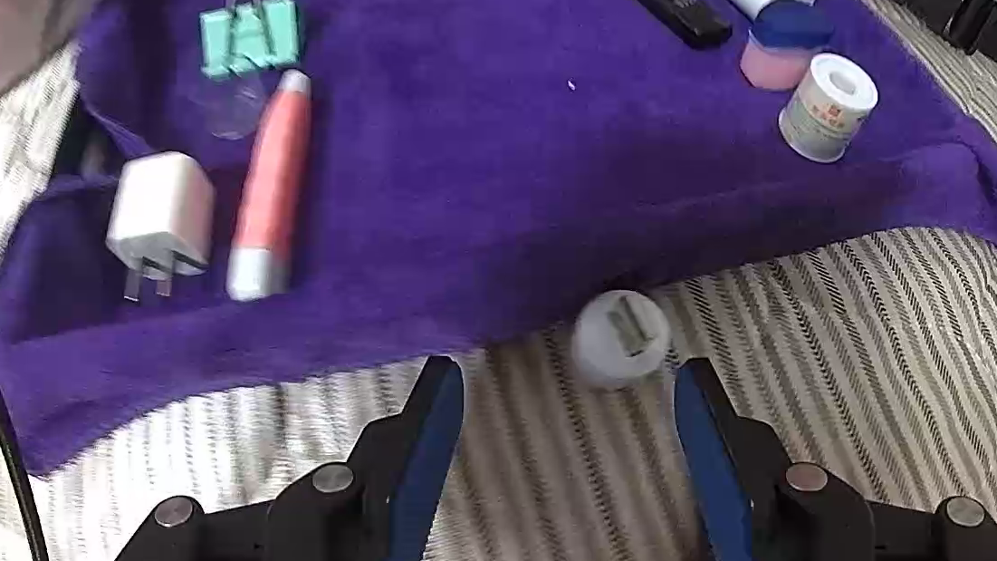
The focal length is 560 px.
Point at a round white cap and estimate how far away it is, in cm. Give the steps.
Pixel: (620, 335)
Edge pixels: (570, 339), (671, 339)
Apparent size = 671 - 570 = 101 px
Physical size ~ 2.5 cm
Depth = focal length * physical size / apparent size = 560 * 2.5 / 101 = 13.9 cm
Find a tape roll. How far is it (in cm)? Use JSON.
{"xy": [827, 109], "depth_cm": 17.9}
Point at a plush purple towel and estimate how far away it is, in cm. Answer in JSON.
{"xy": [441, 109], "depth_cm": 19.0}
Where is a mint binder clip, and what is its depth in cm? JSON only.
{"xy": [249, 38], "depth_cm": 18.7}
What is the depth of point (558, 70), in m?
0.21
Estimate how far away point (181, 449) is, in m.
0.12
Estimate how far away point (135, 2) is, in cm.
17.7
